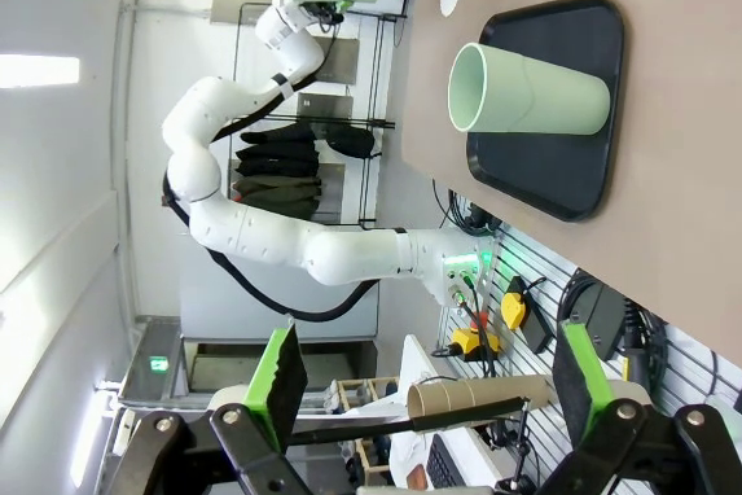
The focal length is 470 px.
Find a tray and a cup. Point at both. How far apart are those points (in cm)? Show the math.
Tray: pixel (557, 174), depth ≈ 56.3 cm
Cup: pixel (501, 92), depth ≈ 41.5 cm
Gap across the image ≈ 11.6 cm
Depth gap = 56.3 − 41.5 = 14.8 cm
Distance = √(gap across the image² + depth gap²) = √(11.6² + 14.8²) = 18.8 cm
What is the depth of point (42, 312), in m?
2.335
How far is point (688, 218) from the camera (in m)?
0.372
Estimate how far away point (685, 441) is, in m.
0.084
